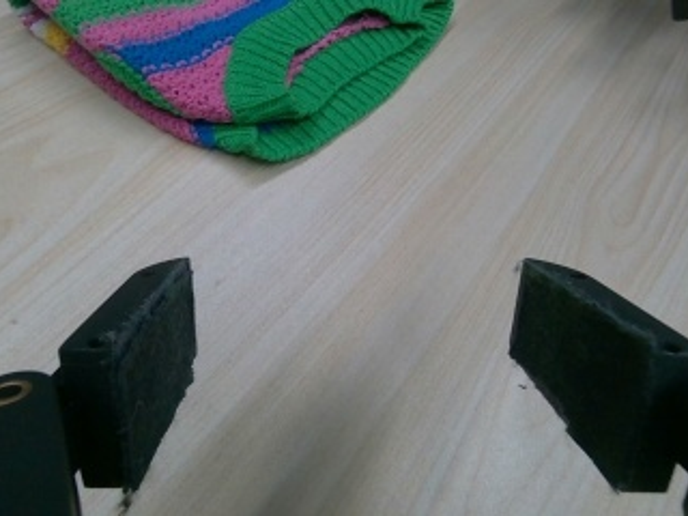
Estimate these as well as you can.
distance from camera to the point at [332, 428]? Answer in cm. 13.3
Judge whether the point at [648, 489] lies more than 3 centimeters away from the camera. Yes
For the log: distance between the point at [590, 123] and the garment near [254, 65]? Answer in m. 0.152
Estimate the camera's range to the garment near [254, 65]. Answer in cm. 17.8
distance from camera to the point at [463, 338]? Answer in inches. 6.1
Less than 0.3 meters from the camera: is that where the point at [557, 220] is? Yes
